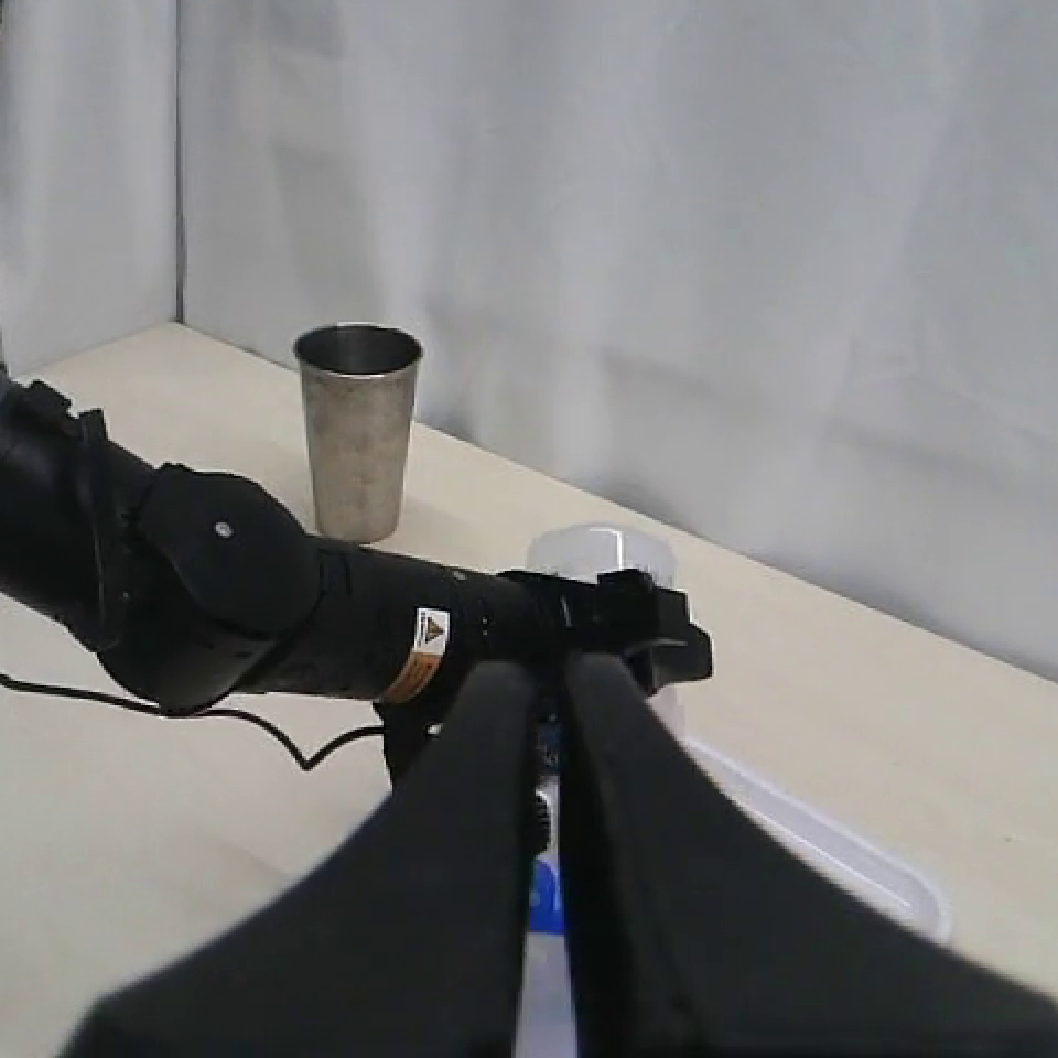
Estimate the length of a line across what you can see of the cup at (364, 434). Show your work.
Real size ≈ 7.2 cm
Endpoints: (307, 434), (408, 434)
Apparent size = 408 − 307 = 101 px
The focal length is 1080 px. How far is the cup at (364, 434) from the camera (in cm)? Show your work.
Distance = focal length × real size ÷ apparent size = 1080 × 7.2 ÷ 101 = 77.0 cm
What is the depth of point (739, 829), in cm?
8.0
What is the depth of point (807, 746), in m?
0.68
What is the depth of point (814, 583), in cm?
84.6
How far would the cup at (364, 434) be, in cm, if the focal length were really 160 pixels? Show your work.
Distance = focal length × real size ÷ apparent size = 160 × 7.2 ÷ 101 = 11.4 cm
